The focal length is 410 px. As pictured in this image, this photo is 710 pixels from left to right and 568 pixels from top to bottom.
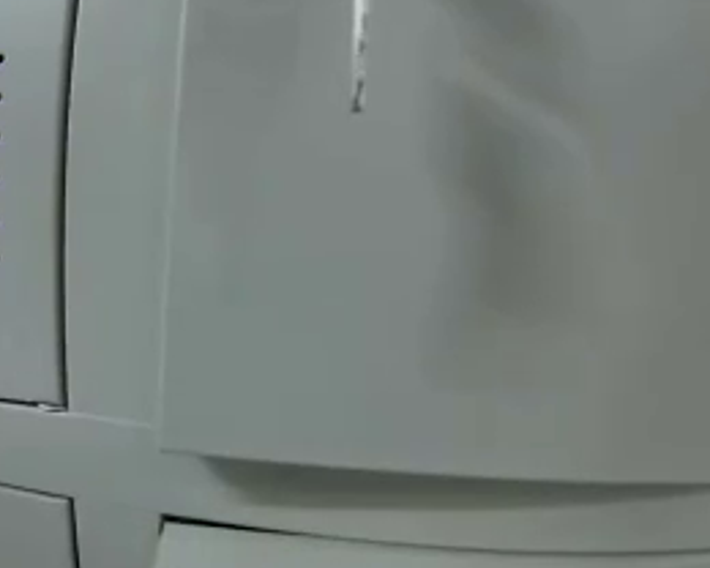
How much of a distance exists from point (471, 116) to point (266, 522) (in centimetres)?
11.3

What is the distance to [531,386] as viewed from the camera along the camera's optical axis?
0.103 meters

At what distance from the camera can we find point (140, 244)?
0.092 meters

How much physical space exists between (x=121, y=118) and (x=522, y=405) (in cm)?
11.9

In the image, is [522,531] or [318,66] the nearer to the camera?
[318,66]

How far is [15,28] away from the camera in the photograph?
8.2cm

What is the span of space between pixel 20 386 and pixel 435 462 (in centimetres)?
11.4

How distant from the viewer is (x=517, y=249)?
0.321 feet

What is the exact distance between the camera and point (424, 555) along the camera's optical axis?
108mm

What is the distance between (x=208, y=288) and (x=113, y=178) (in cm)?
3.9

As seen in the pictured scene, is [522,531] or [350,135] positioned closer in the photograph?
[350,135]

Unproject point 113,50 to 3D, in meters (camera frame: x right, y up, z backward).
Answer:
(-0.053, 0.062, -0.089)

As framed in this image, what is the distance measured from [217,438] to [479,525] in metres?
0.083

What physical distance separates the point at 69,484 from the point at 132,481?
21 millimetres

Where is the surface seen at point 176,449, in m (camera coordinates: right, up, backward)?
(-0.040, -0.038, -0.084)

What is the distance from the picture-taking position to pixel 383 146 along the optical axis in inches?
3.52

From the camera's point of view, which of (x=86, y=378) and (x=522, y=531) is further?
(x=522, y=531)

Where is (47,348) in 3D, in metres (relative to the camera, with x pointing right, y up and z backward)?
(-0.079, -0.014, -0.087)

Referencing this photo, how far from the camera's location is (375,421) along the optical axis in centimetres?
9.4

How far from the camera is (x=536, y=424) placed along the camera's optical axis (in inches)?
4.13

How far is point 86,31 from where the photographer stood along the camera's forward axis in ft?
0.284
